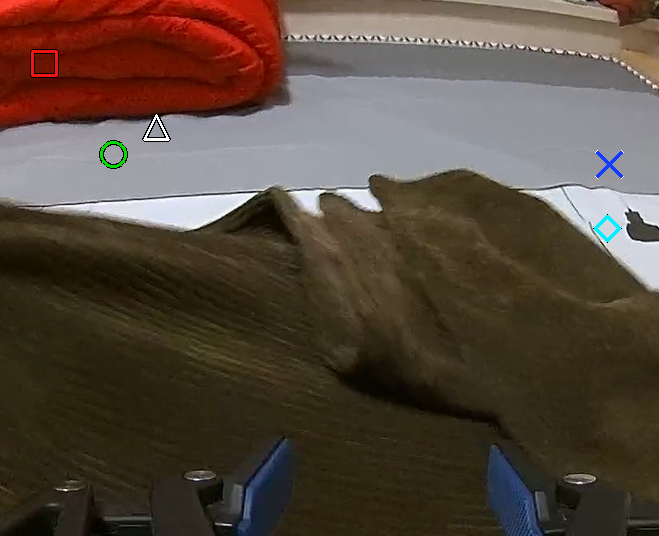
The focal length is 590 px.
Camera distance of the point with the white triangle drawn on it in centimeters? around 87.9 cm
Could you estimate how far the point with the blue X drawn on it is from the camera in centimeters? around 76.0 cm
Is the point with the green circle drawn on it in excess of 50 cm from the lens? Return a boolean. true
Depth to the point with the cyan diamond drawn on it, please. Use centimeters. around 60.1 cm
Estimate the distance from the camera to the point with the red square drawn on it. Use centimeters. around 85.5 cm
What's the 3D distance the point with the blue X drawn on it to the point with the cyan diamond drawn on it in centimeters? around 20.8 cm
